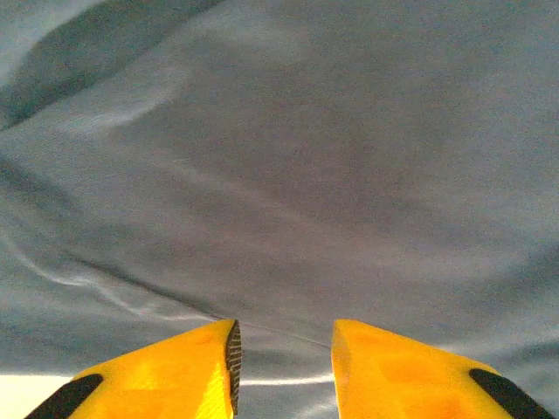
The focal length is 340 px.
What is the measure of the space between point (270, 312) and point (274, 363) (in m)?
0.03

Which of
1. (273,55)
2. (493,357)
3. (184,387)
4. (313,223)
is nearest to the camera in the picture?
(184,387)

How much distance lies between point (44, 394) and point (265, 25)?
7.21 inches

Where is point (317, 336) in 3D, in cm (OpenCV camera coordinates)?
(1.5, 5.1, 13.8)

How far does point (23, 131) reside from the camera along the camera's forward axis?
0.10m

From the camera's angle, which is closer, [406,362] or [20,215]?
[406,362]

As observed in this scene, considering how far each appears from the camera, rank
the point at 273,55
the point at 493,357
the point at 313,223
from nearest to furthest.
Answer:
1. the point at 273,55
2. the point at 313,223
3. the point at 493,357

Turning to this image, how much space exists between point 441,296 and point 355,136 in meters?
0.07

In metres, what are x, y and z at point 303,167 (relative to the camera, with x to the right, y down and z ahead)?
(0.007, -0.013, 0.105)

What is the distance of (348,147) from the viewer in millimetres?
102

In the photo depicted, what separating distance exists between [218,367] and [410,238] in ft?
0.25

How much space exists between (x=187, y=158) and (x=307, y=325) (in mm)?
79

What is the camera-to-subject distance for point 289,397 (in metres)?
0.16

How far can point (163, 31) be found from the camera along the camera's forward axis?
89 millimetres

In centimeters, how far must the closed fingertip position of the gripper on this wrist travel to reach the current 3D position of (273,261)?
3.3

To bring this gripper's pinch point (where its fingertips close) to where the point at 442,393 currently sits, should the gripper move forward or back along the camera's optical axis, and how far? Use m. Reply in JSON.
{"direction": "back", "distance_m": 0.036}

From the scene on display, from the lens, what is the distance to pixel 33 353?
14.5 cm

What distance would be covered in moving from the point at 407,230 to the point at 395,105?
0.139ft

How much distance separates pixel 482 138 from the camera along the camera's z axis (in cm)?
10.1

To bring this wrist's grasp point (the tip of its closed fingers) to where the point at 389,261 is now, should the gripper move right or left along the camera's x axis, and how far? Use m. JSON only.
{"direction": "right", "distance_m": 0.037}

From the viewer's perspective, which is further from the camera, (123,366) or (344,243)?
(344,243)

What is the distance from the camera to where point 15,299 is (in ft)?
0.43

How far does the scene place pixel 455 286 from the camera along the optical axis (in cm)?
12.6

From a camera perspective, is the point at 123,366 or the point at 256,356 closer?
the point at 123,366

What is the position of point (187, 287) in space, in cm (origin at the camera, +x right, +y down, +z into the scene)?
(-3.4, 2.9, 12.7)

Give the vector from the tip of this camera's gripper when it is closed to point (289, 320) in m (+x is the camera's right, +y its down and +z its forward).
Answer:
(0.002, 0.009, 0.041)

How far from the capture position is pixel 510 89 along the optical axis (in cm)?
9.4
